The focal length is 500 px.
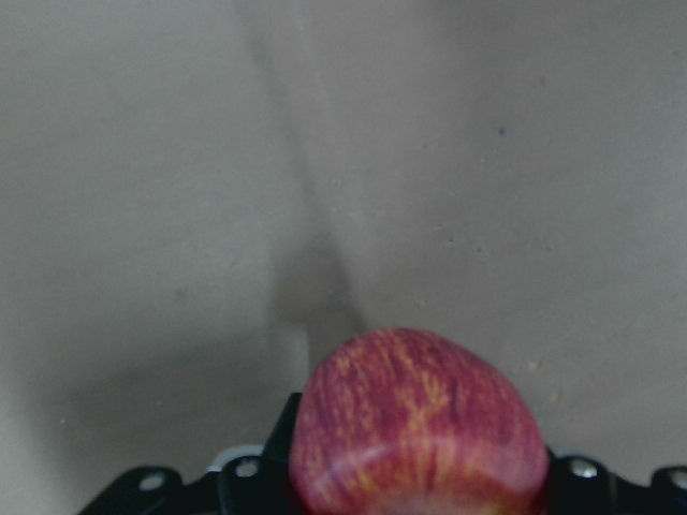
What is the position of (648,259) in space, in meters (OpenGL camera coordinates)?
(0.092, -0.001, -0.151)

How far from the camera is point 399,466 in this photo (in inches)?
4.01

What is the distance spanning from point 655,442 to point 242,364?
0.445 ft

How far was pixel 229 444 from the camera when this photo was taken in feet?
0.509

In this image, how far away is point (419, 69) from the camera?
13.9 cm

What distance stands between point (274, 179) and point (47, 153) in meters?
0.064

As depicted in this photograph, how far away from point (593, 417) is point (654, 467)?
0.028m

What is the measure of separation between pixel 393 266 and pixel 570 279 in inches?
2.14

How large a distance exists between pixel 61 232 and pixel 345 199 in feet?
0.270

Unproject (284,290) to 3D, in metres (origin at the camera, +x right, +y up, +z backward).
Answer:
(-0.019, -0.010, -0.148)

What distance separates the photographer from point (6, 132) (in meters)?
0.138

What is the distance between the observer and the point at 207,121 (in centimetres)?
13.9

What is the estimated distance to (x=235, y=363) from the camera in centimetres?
15.1

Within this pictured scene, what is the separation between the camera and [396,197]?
0.145m

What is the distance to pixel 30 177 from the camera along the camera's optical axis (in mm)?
140

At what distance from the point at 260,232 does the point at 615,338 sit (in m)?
0.114

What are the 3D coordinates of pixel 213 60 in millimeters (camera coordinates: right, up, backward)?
(-37, 54, -137)

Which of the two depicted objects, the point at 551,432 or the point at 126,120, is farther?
the point at 551,432

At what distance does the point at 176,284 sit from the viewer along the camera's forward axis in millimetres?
147

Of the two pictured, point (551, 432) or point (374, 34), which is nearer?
point (374, 34)
